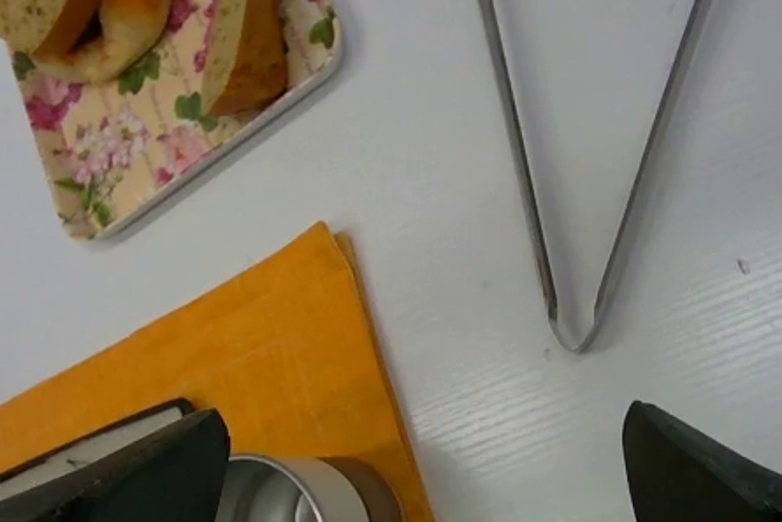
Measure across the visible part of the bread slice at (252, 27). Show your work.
True span ≈ 3.8 cm
Edges: (211, 27), (280, 27)
Span in pixels = 280 - 211 = 69 px
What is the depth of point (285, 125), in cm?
38.5
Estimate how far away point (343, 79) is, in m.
0.375
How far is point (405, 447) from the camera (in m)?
0.332
